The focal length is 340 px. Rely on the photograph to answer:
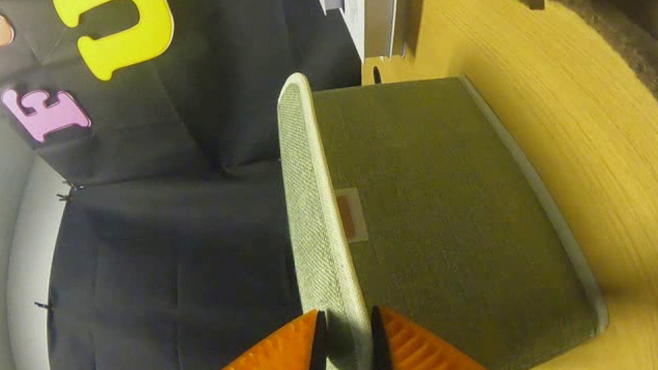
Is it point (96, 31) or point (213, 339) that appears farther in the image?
point (213, 339)

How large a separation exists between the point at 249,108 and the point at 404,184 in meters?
0.85

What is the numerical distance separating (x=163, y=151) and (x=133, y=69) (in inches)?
15.16

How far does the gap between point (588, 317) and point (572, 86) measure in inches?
6.38

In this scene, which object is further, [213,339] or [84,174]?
[84,174]

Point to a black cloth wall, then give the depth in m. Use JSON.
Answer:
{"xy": [170, 226], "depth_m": 1.014}

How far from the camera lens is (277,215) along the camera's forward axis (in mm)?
1028

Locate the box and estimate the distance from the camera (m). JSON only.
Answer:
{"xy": [460, 206], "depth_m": 0.193}

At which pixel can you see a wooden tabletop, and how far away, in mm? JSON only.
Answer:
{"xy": [603, 143], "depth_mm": 145}

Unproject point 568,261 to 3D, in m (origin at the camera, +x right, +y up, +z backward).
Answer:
(0.146, -0.056, -0.166)

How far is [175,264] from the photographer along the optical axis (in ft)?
3.08

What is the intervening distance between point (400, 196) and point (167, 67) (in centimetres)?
84.8

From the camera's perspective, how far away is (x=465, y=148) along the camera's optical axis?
0.22 m

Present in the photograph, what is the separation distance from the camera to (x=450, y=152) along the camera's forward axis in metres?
0.22

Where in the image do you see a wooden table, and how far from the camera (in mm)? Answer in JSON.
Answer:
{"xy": [502, 70], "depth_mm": 232}

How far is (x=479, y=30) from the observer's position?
0.24 metres

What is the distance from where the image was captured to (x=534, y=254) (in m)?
0.17

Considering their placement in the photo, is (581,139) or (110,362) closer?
(581,139)

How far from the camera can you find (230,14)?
2.248 feet

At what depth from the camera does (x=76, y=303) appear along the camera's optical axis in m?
0.85

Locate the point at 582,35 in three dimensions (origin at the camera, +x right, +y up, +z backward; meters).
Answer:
(0.141, 0.096, -0.132)
